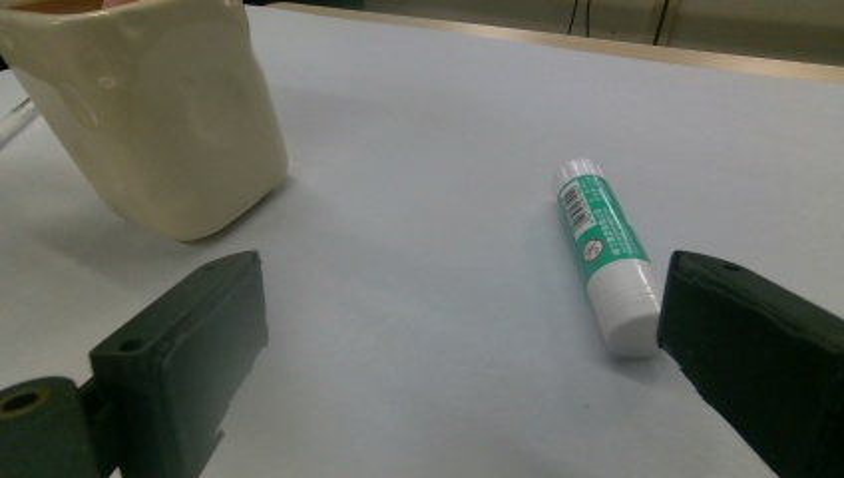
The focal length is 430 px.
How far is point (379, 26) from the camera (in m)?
0.47
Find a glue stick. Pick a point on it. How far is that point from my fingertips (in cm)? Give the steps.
Where the fingertips would meet: at (455, 263), depth ≈ 11.2 cm
Glue stick: at (622, 289), depth ≈ 14.9 cm
Ahead = object depth - fingertip depth = 14.9 - 11.2 = 3.7 cm
Right of the fingertips ≈ 6.1 cm
Down from the fingertips ≈ 1.1 cm
Straight-line distance = √(ahead² + right² + down²) = √(3.7² + 6.1² + 1.1²) = 7.2 cm
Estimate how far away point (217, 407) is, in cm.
7.1
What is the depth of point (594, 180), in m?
0.20
